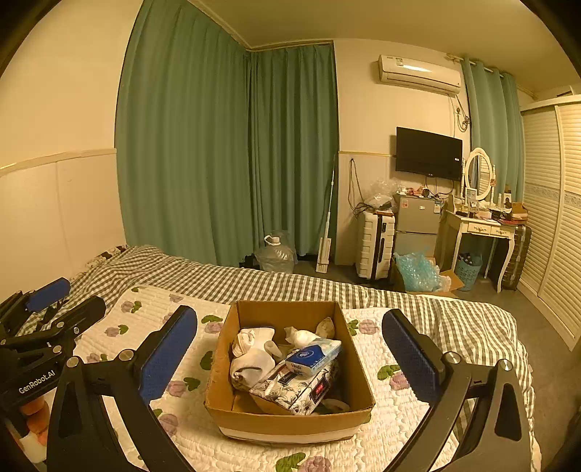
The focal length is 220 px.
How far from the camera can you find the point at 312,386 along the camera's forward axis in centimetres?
24.6

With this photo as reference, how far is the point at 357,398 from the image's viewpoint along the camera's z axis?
221 mm

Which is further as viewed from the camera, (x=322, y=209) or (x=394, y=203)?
(x=322, y=209)

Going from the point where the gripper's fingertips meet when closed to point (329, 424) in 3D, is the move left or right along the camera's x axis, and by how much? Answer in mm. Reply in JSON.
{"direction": "right", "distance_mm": 40}

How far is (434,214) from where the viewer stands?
1.566 metres

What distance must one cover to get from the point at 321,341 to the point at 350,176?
1.958m

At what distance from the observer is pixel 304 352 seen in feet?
0.926

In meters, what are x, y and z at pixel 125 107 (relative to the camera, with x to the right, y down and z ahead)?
(-0.794, -0.660, 0.707)

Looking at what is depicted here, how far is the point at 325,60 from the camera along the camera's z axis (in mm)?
1713

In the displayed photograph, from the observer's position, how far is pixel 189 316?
0.097 meters

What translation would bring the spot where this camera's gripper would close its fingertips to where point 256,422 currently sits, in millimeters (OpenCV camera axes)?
(-37, 149, 48)

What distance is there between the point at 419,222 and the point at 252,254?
1600 mm

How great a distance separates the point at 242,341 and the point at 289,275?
0.345 metres

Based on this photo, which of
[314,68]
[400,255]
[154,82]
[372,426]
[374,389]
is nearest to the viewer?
[372,426]

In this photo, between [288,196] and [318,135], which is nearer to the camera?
[318,135]

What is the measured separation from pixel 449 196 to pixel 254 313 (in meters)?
2.171

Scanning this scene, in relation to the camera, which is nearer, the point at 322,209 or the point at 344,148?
the point at 344,148

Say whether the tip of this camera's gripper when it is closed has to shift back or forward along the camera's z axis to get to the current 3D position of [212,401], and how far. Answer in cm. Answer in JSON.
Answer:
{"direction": "forward", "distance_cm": 6.7}

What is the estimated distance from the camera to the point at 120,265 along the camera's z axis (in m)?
0.607

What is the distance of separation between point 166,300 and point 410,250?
1.770 m

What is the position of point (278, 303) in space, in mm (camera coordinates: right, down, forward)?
(-20, 101, 373)

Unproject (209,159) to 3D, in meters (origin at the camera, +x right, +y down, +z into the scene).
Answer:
(-0.613, -0.645, 1.546)

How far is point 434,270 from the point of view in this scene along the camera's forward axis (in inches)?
52.06

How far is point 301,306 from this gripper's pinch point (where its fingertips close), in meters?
0.256

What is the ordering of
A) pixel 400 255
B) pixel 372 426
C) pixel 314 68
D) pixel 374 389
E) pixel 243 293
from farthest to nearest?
pixel 314 68 > pixel 400 255 > pixel 243 293 > pixel 374 389 > pixel 372 426

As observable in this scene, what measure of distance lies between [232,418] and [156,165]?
1298 mm

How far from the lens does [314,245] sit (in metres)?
2.358
